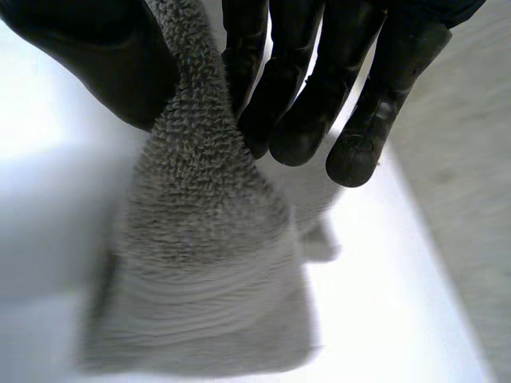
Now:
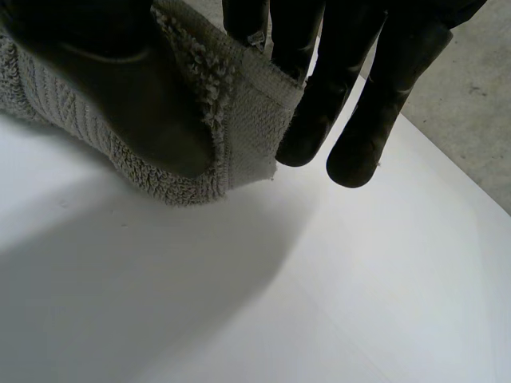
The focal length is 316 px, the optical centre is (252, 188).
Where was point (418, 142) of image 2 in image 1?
[444, 299]
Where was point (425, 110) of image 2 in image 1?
[464, 267]
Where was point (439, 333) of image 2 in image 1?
out of view
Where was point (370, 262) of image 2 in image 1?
out of view
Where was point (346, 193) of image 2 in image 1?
[353, 372]
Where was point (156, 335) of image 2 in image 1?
out of view
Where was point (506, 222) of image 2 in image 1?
out of view
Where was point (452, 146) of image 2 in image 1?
[476, 311]
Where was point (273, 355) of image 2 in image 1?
out of view
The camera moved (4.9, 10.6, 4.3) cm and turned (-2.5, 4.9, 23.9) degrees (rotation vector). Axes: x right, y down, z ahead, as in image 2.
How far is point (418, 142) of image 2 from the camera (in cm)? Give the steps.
Match in image 1: (444, 299)
Lens distortion: small
Without the rotation = (444, 299) rotated by (2.5, -4.9, -23.9) degrees = (431, 203)
Disparity in y = 203 − 142 = 61 px
Pixels from centre = 203 − 188 = 15 px
Depth = (focal length × move down − pixels from centre × move ahead) / disparity = (316 × 10.6 − 15 × 4.3) / 61 = (3349.6 − 64.5) / 61 = 3285.1 / 61 = 53.9 cm
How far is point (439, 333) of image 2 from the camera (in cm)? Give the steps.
Match in image 1: out of view, so can't triangulate
Depth ≈ 20.8 cm
